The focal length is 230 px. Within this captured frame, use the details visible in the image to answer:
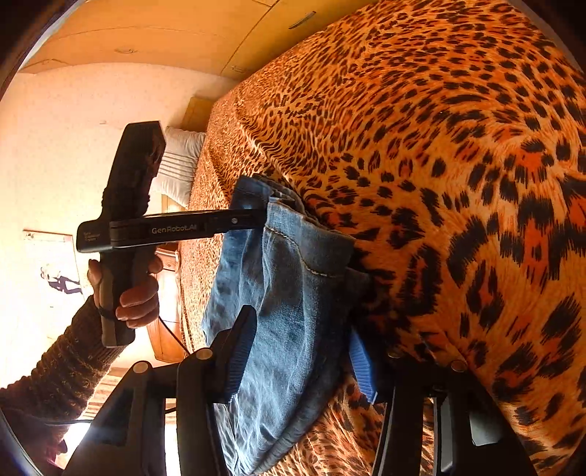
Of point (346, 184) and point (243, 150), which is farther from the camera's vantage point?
point (243, 150)

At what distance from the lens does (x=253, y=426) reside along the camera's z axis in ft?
0.581

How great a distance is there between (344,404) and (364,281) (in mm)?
78

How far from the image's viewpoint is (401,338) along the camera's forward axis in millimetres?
91

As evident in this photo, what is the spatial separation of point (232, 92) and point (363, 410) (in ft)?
2.910

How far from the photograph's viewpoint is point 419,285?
87 mm

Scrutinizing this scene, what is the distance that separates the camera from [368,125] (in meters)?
0.113

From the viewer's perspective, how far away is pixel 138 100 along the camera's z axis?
1081 mm

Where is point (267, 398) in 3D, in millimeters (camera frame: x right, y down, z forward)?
(-26, 122, 154)

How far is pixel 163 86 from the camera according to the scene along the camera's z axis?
111.1cm

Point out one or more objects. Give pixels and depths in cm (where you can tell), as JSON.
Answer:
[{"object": "bed cover", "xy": [458, 154], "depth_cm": 7.1}, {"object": "denim", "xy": [289, 293]}, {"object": "white pillow", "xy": [181, 161], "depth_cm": 120.0}, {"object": "pale wall", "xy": [66, 147]}]

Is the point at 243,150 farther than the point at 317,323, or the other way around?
the point at 243,150

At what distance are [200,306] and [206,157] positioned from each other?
1.882 feet

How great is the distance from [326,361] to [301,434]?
0.090 m

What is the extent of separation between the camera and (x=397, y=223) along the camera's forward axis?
9.9cm

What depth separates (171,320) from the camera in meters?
2.002

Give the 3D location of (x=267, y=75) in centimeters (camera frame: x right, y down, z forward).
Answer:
(-5.8, -32.7, 32.4)

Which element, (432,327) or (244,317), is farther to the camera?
(244,317)
